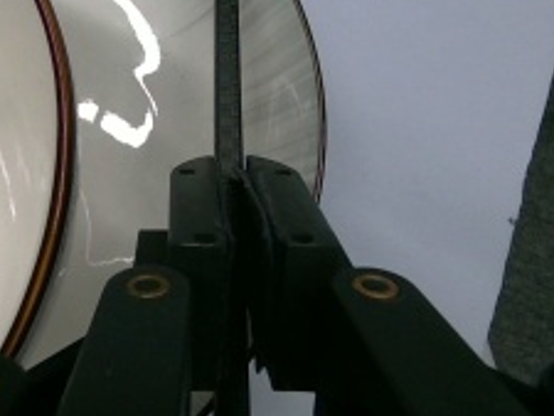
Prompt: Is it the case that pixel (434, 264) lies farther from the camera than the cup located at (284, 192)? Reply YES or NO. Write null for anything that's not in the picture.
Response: null

Prompt: What distance separates pixel (153, 156) from the camera in inches?
Response: 5.3

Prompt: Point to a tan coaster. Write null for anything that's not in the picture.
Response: null

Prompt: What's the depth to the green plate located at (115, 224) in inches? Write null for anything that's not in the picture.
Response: null

Prompt: Tell me how far into the scene pixel (491, 200) sits, measured from the camera. Report lengths in inches.
Response: 6.7

Prompt: Locate a plate and estimate the distance from the camera (inches). Write null for anything that's not in the picture.
Response: (279, 60), 5.2 in

